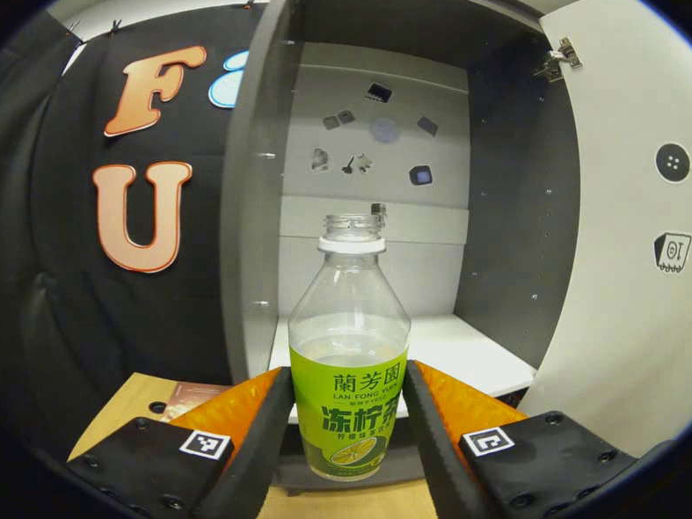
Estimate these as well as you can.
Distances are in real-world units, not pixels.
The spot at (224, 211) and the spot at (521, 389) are 42.6 cm apart.
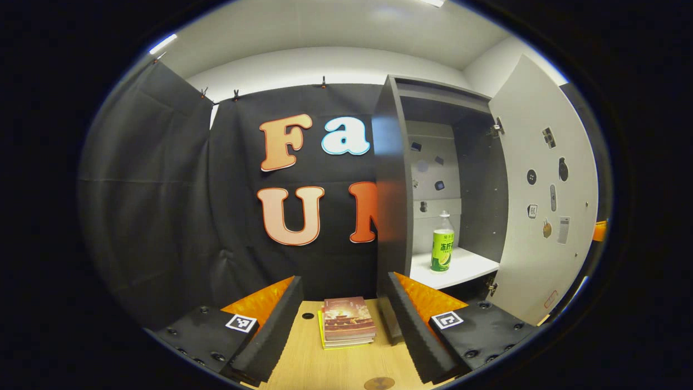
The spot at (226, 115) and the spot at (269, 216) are 20.1 cm apart.
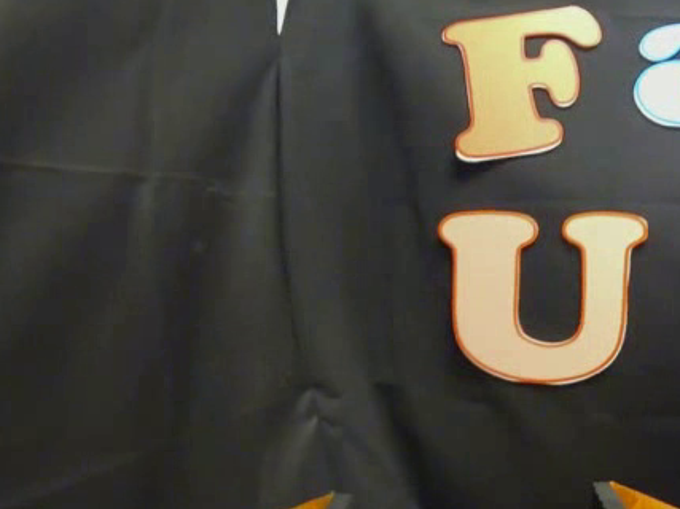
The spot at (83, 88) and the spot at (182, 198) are 22.2 cm apart.
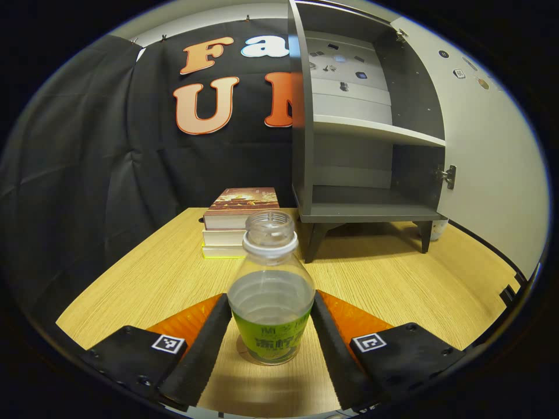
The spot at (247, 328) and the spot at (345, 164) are 56.3 cm apart.
